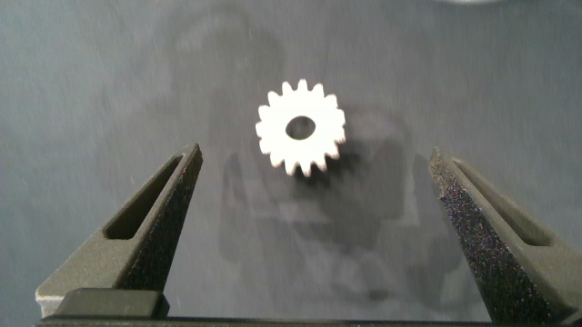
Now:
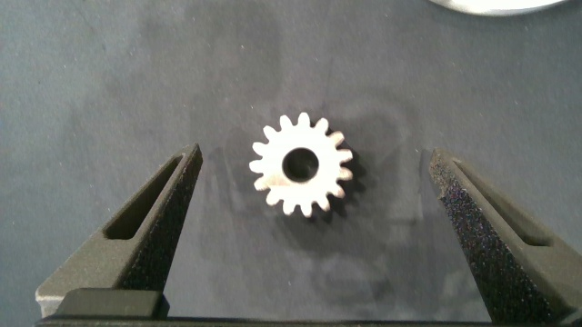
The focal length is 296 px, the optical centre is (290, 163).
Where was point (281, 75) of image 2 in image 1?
[284, 58]
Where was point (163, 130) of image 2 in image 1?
[180, 107]
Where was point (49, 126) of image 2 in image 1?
[81, 105]
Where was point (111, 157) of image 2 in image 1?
[134, 132]
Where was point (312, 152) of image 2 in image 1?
[311, 119]
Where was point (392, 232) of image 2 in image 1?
[385, 198]
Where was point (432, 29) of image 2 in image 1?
[417, 16]
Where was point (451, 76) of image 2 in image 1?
[435, 57]
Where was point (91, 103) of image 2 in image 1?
[118, 84]
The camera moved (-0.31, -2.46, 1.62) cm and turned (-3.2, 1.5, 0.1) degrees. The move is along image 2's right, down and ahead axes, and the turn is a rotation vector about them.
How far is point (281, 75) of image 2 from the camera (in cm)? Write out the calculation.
Match in image 1: (284, 58)
Lens distortion: small
With the camera's turn undone = (284, 58) rotated by (3.2, -1.5, -0.1) degrees = (276, 39)
Parallax in y = 39 - 75 = -36 px
Pixels from centre = 39 - 163 = -124 px
Depth = (focal length * move down - pixels from centre * move ahead) / parallax = (296 * (-2.46) - (-124) * 1.62) / (-36) = (-728.16 - (-200.88)) / (-36) = -527.28 / (-36) = 14.6 cm
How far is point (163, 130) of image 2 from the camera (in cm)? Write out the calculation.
Match in image 1: (180, 107)
Lens distortion: small
With the camera's turn undone = (180, 107) rotated by (3.2, -1.5, -0.1) degrees = (170, 89)
Parallax in y = 89 - 130 = -41 px
Pixels from centre = 89 - 163 = -74 px
Depth = (focal length * move down - pixels from centre * move ahead) / parallax = (296 * (-2.46) - (-74) * 1.62) / (-41) = (-728.16 - (-119.88)) / (-41) = -608.28 / (-41) = 14.8 cm
